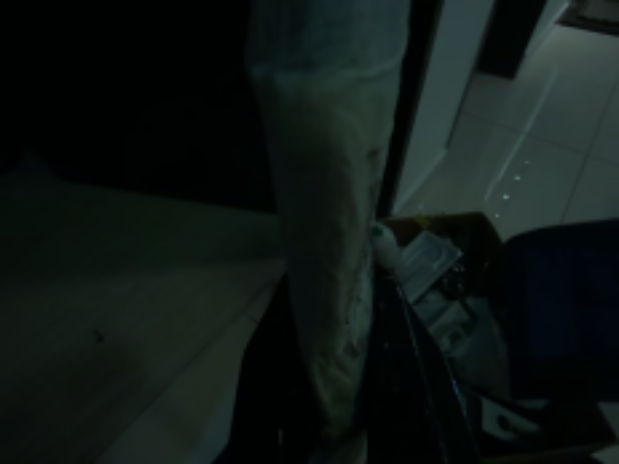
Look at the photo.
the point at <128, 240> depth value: 910 mm
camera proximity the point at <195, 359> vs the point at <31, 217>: the point at <195, 359>
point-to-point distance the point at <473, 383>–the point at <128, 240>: 777 mm
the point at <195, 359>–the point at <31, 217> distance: 581 mm
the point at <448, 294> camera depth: 645 mm
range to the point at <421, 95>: 665 mm
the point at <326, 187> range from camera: 68 mm
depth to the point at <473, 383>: 550 mm
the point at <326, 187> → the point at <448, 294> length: 632 mm
